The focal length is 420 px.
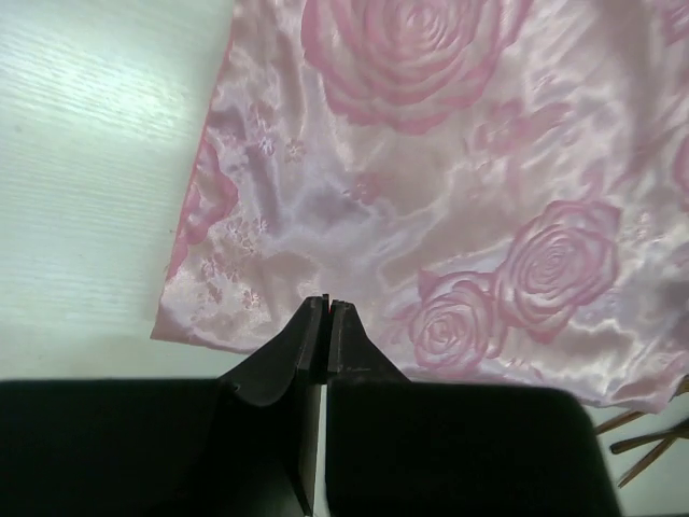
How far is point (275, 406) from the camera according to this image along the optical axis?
0.199 ft

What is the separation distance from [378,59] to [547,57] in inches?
5.09

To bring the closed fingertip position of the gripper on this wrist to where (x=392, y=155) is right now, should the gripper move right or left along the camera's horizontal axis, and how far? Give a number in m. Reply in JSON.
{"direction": "right", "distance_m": 0.040}

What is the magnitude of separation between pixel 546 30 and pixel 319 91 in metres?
0.17

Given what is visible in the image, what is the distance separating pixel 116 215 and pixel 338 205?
0.481ft

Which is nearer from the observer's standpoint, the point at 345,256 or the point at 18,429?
the point at 18,429

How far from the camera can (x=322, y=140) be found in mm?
281

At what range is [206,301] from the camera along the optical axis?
0.966 feet

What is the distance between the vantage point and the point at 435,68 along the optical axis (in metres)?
0.29

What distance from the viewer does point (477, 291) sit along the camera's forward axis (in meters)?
0.36

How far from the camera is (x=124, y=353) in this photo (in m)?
0.31

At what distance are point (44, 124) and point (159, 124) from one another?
0.207ft

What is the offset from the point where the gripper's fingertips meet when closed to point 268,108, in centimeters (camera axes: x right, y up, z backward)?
(-4.1, 11.3, -11.5)

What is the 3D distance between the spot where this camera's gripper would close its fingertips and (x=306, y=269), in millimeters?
164

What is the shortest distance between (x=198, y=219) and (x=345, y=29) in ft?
0.50

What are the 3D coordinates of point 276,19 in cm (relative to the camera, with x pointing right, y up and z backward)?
(-4.1, 14.5, -25.2)

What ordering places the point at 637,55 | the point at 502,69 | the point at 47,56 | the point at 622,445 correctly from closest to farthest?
the point at 47,56 < the point at 502,69 < the point at 637,55 < the point at 622,445

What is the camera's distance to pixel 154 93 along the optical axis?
0.830ft

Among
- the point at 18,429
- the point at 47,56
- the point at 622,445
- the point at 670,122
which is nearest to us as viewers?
the point at 18,429

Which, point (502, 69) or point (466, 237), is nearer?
point (502, 69)

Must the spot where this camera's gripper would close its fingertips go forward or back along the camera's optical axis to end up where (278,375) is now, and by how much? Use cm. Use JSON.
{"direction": "back", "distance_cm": 6.7}

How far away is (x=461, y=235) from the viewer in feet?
1.10

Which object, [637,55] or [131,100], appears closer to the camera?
[131,100]

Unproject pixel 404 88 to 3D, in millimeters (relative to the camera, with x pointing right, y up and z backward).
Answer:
(41, 118, -286)

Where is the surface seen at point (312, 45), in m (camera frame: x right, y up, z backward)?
(-0.020, 0.134, -0.260)

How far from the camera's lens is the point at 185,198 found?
273 millimetres

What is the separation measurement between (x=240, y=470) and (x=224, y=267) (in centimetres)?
25.0
